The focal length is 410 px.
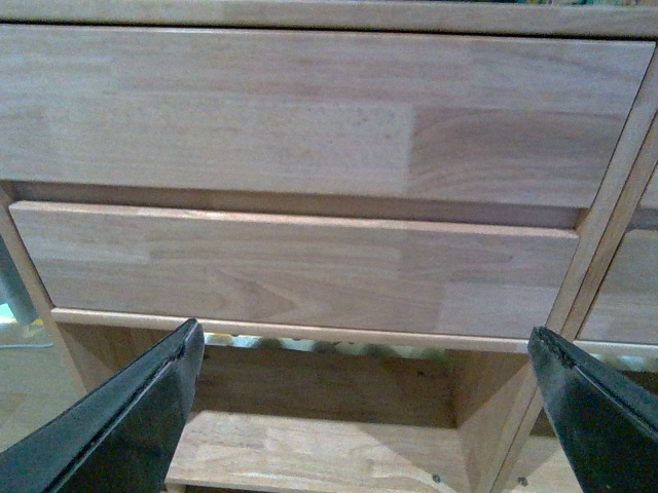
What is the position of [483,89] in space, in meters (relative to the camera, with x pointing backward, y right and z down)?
(-0.311, 0.119, -0.124)

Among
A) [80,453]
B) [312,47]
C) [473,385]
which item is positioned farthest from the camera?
[473,385]

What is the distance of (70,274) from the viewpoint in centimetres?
45.1

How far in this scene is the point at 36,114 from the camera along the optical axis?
1.153ft

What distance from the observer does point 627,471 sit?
0.237 ft

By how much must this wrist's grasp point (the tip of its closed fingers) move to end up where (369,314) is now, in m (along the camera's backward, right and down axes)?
(-0.341, 0.036, 0.046)

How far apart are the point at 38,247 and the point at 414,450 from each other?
611 millimetres

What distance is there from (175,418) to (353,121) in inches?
11.36

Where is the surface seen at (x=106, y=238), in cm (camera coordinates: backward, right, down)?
(-42.0, -22.9, -1.4)

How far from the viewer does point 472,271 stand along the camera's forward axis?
404 millimetres

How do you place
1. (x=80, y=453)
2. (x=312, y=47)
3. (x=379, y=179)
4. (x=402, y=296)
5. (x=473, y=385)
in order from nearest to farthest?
1. (x=80, y=453)
2. (x=312, y=47)
3. (x=379, y=179)
4. (x=402, y=296)
5. (x=473, y=385)

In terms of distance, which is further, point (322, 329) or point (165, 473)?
point (322, 329)

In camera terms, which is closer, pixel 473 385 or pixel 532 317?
pixel 532 317

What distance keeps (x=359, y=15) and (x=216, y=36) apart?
0.351ft

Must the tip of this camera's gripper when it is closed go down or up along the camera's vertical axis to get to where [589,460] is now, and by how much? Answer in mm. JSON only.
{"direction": "down", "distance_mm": 20}

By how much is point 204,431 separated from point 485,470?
0.45m

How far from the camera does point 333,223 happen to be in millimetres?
386

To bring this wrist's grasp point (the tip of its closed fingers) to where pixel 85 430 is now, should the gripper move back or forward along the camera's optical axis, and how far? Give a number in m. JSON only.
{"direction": "back", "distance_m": 0.037}

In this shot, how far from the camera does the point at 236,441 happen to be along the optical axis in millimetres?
677

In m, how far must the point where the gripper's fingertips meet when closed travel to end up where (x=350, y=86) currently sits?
0.26

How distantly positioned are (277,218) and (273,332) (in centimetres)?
14.4

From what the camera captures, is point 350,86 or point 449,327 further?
point 449,327

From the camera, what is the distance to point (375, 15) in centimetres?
29.2

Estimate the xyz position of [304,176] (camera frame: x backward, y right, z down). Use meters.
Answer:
(-0.364, -0.021, -0.067)

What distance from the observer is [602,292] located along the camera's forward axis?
1.349ft

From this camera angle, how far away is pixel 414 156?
34.5 centimetres

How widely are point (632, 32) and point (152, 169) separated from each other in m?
0.39
